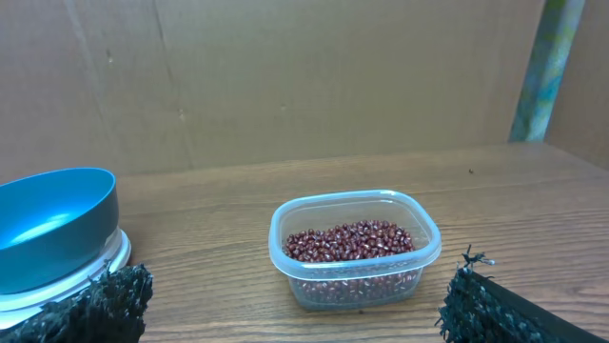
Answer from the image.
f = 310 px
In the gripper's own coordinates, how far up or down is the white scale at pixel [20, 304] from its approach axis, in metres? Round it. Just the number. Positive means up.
-0.16
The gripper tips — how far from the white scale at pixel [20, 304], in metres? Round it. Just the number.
0.34
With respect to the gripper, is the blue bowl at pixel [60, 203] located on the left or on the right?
left
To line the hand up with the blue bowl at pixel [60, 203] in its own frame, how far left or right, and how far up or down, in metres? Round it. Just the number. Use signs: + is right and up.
(-0.31, -0.13)
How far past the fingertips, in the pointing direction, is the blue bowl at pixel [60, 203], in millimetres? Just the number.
265
